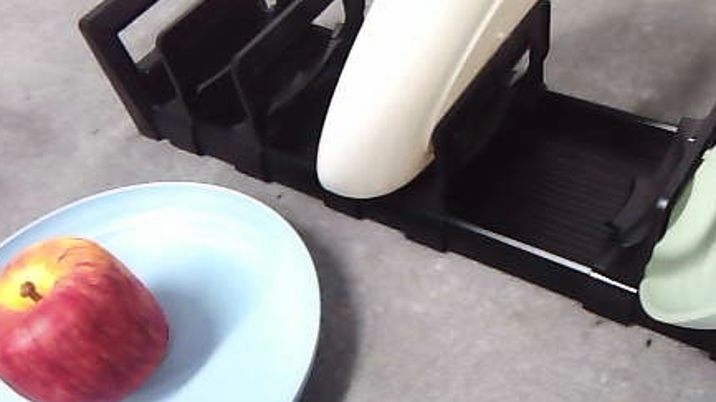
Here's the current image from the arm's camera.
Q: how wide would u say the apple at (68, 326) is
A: 73 mm
